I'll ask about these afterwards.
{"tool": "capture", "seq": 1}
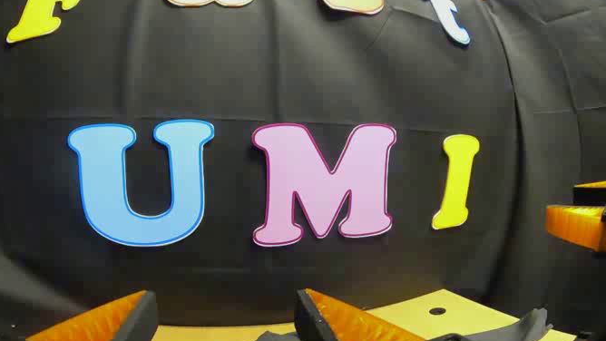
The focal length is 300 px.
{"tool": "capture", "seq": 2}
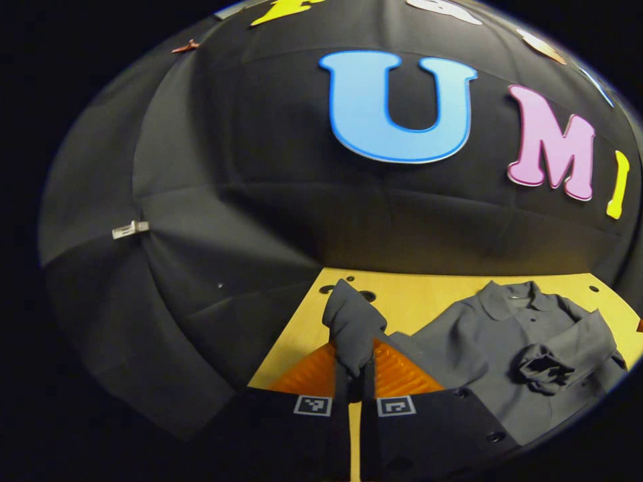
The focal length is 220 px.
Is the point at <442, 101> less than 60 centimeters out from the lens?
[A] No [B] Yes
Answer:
[B]
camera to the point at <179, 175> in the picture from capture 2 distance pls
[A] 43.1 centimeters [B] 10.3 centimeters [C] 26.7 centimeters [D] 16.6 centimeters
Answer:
[A]
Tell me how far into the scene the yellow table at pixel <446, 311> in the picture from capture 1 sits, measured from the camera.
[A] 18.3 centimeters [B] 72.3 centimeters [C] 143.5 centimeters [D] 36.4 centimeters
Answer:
[B]
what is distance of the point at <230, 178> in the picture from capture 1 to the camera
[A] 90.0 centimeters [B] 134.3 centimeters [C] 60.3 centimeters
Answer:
[C]
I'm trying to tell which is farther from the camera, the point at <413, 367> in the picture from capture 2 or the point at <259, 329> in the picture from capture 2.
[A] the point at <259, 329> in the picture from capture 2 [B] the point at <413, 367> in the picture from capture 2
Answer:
[A]
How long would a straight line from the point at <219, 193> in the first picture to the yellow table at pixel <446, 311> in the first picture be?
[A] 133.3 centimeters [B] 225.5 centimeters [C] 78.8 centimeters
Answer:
[C]
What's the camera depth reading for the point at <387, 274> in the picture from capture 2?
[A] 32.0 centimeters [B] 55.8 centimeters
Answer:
[B]
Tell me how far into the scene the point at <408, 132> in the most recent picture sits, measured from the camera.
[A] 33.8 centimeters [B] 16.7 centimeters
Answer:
[A]
